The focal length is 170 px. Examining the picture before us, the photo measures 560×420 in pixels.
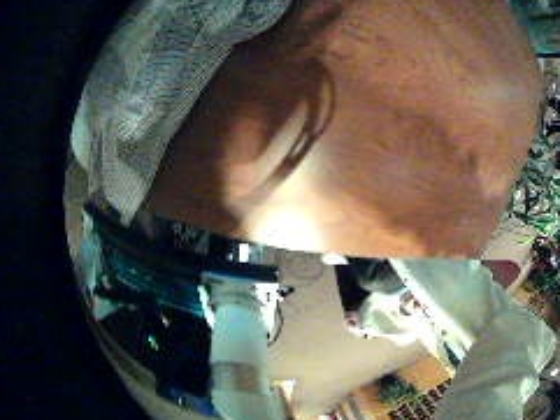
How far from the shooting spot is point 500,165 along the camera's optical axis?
132mm

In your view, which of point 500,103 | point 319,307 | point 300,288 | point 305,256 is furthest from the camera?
point 319,307

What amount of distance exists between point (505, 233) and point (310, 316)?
2225 mm

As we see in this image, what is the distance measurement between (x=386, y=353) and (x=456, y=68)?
3549mm

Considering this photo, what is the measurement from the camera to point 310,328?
5.129 ft

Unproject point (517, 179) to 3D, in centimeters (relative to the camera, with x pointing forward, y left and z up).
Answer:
(13.1, -51.3, 6.4)

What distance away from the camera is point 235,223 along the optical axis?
0.679ft

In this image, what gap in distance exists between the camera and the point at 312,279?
4.178ft

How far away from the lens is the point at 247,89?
0.152 m

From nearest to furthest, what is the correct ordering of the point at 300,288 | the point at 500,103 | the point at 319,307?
the point at 500,103
the point at 300,288
the point at 319,307

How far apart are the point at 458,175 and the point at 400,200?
0.114 metres

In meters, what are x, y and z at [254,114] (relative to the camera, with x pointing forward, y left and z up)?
(0.160, 0.030, 0.085)

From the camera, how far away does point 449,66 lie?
0.326 feet

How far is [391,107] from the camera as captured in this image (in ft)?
0.457

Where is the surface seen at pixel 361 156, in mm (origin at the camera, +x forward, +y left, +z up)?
(165, -81, 57)

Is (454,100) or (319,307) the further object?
(319,307)

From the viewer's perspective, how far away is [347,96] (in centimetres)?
14.3

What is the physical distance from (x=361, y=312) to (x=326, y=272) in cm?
71.4

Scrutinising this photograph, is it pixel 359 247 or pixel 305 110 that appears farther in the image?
pixel 359 247

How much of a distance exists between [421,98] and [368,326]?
0.683m

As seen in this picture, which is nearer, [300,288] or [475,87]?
[475,87]

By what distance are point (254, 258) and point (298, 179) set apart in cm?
63.7

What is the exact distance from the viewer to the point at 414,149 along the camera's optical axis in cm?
15.3
